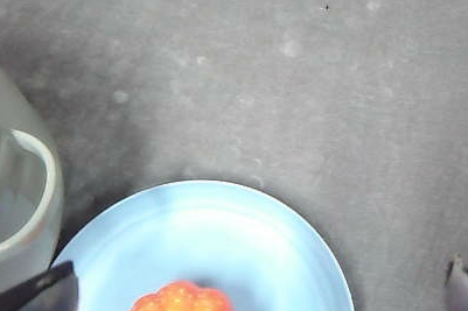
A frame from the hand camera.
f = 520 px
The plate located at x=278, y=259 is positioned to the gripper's right.
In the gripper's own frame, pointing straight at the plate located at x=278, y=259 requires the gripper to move down.
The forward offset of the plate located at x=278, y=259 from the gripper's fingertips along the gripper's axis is 198 mm.
